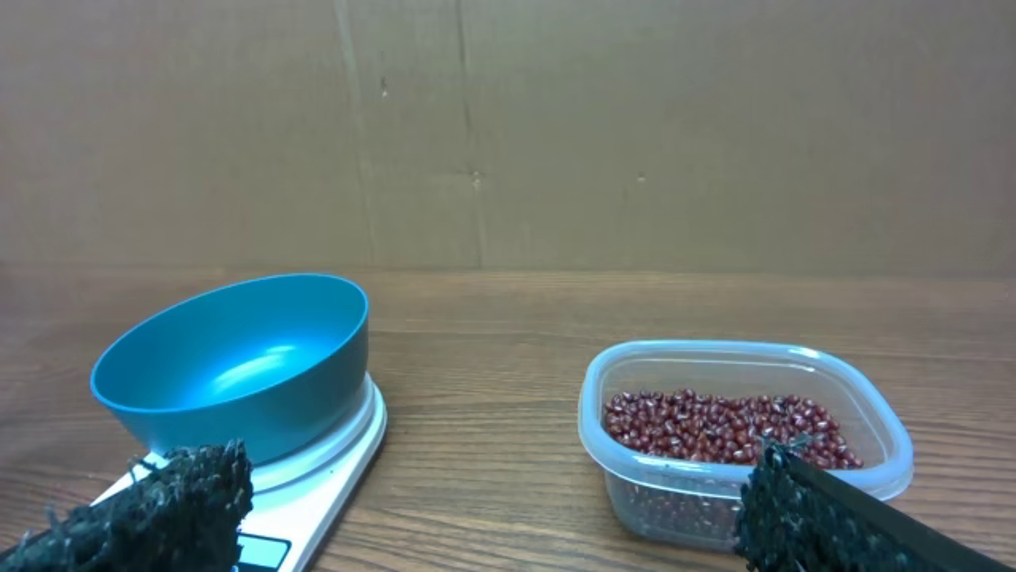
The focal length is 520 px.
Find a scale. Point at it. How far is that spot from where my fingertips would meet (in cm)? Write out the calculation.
Where the fingertips would meet: pixel (502, 473), depth: about 9.5 cm
Scale: pixel (305, 483), depth: about 31.3 cm
Ahead = object depth - fingertip depth = 31.3 - 9.5 = 21.8 cm
Right of the fingertips: about -12.1 cm
Down from the fingertips: about 8.7 cm
Distance = sqrt(ahead^2 + right^2 + down^2) = sqrt(21.8^2 + (-12.1)^2 + 8.7^2) = 26.4 cm
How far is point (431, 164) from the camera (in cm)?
61.3
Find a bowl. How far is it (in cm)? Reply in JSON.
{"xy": [242, 366], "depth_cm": 39.7}
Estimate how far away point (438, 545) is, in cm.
29.5
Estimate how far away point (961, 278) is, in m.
0.529
